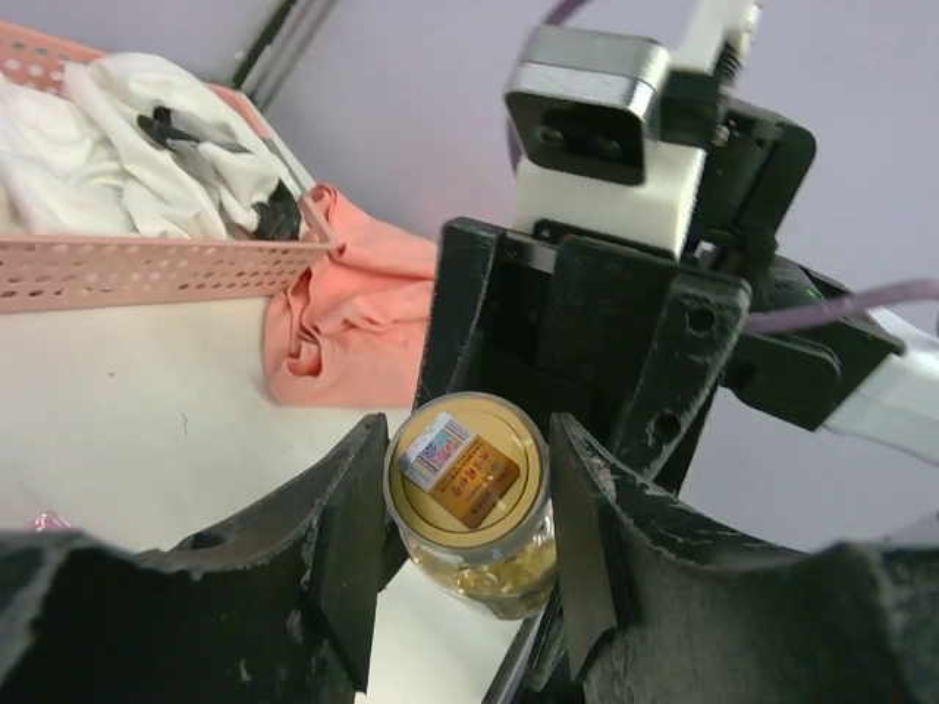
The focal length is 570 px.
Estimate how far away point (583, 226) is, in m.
0.191
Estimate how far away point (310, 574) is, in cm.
7.4
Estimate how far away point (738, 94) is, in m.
0.592
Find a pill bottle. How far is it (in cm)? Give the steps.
Pixel: (467, 499)
Edges: (392, 514), (549, 500)
Apparent size = √((549 − 392)² + (514 − 500)²) = 158 px
True size ≈ 3.6 cm
Depth = focal length × true size ÷ apparent size = 570 × 3.6 ÷ 158 = 13.0 cm
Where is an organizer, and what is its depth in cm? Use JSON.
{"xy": [50, 272], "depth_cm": 35.9}
